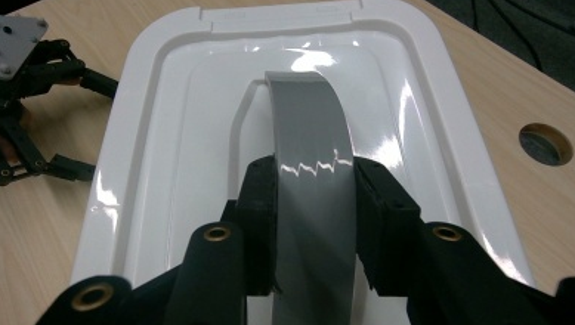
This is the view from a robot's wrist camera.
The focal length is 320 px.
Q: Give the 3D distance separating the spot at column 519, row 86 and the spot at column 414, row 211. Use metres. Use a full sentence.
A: The direct distance between the spot at column 519, row 86 and the spot at column 414, row 211 works out to 0.371 metres.
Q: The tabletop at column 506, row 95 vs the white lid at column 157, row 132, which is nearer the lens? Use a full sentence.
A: The nearer to the camera, of the tabletop at column 506, row 95 and the white lid at column 157, row 132, is the white lid.
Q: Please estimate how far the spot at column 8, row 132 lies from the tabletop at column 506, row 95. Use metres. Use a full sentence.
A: The spot at column 8, row 132 and the tabletop at column 506, row 95 are 0.466 metres apart.
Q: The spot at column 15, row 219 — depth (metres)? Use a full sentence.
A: Seen from the camera, the spot at column 15, row 219 lies at a depth of 0.284 metres.
